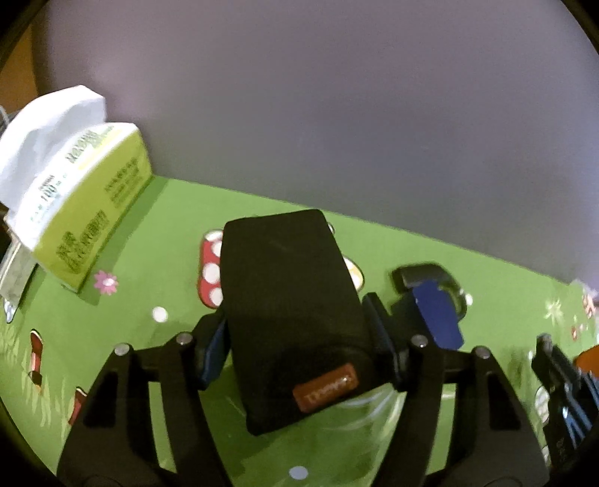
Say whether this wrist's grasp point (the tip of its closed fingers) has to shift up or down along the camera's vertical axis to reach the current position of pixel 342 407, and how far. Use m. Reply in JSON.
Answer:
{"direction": "down", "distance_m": 0.068}

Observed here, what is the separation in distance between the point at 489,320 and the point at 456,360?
0.527ft

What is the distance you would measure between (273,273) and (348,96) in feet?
0.481

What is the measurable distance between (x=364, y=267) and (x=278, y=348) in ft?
0.379

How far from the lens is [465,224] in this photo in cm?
21.1

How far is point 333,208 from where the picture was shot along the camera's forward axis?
0.801ft

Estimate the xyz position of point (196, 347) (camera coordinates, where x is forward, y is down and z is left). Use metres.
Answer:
(0.078, 0.043, 0.042)

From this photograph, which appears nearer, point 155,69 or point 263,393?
point 263,393

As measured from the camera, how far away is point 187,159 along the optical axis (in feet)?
0.747

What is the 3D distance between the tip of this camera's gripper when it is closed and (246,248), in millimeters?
43

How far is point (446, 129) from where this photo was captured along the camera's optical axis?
0.151 m

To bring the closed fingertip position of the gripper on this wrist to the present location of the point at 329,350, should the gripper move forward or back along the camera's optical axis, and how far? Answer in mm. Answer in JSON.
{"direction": "back", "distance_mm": 39}

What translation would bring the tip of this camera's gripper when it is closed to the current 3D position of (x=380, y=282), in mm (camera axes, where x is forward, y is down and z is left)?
(49, 0, -66)

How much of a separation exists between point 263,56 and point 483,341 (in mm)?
311

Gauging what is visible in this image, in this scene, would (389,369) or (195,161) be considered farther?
(195,161)

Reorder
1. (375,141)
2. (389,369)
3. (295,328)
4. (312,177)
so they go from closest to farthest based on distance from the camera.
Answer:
1. (389,369)
2. (295,328)
3. (375,141)
4. (312,177)

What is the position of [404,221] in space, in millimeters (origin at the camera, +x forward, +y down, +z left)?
(233, -20, -113)

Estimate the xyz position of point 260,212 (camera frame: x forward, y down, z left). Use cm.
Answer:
(20.8, -2.5, 3.6)

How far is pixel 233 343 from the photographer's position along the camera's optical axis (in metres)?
0.095

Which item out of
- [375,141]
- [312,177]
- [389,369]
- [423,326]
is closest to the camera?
[389,369]

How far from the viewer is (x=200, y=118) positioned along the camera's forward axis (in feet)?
0.627

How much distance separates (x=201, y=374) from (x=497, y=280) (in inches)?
11.66

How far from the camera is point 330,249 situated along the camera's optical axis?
0.133 m

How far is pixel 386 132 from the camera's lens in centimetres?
17.1

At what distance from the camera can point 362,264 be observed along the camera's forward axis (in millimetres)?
188

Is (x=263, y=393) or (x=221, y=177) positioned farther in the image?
(x=221, y=177)

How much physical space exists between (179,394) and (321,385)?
0.053m
